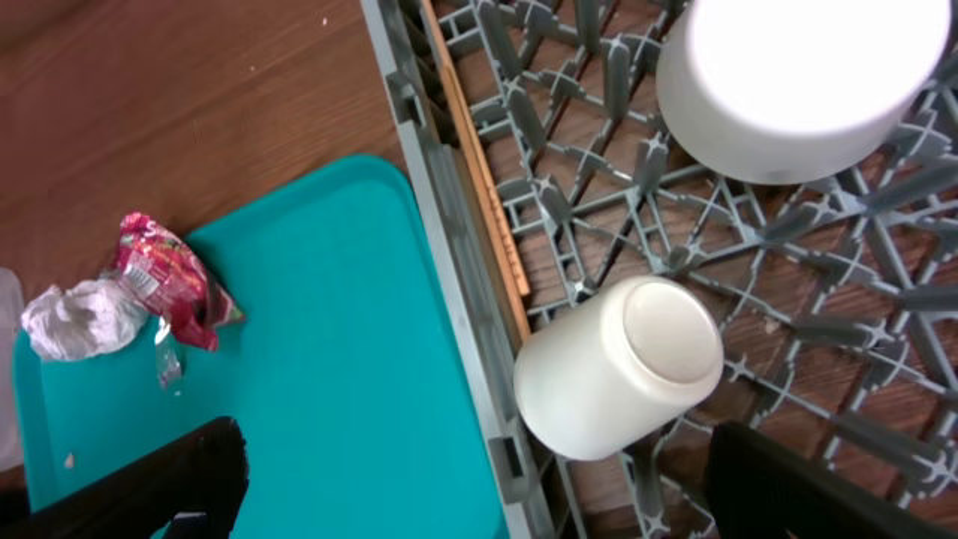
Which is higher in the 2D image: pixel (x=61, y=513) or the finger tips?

The finger tips

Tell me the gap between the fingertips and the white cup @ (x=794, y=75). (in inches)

8.2 inches

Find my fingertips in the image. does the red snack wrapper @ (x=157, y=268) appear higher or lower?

Higher

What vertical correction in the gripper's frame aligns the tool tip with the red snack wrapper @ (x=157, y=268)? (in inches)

3.4 inches down

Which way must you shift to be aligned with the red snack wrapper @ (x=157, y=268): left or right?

Left

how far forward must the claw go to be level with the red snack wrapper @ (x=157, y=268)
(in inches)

10.7 inches

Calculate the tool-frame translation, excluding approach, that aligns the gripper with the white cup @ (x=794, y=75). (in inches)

5.3 inches right and 2.4 inches up

